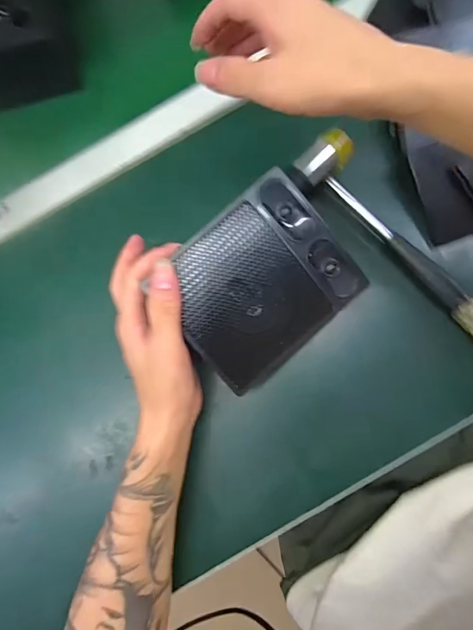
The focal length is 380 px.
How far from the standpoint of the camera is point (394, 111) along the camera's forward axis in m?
0.226

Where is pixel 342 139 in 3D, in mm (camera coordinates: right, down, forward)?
(104, -171, 369)

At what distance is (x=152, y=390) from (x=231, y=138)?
0.325m

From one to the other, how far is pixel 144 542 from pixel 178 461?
6.4 centimetres

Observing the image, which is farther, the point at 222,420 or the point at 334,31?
the point at 222,420

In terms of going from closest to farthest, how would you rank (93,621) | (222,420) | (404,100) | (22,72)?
(404,100)
(93,621)
(222,420)
(22,72)

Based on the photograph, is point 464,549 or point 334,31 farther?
point 464,549

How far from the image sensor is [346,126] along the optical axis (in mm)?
418

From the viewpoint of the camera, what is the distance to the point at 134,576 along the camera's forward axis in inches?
11.54

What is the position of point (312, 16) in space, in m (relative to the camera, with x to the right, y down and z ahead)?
(0.045, -0.178, 0.225)

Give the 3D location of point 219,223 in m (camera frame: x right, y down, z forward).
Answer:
(-0.013, -0.070, 0.289)

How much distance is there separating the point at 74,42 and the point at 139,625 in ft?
1.971

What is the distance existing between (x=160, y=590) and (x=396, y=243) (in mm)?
370

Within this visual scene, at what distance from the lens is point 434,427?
1.274ft

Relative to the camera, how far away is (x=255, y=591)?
69.0 centimetres

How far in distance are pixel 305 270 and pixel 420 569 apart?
0.345 meters

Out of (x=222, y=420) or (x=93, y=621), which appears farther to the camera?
(x=222, y=420)

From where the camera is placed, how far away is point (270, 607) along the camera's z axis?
26.69 inches

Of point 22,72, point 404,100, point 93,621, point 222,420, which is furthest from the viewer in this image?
point 22,72

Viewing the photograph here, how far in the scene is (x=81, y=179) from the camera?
1.382 ft

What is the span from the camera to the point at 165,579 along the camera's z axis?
31.5cm

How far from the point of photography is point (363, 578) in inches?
16.13

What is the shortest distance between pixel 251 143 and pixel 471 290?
29.6 centimetres
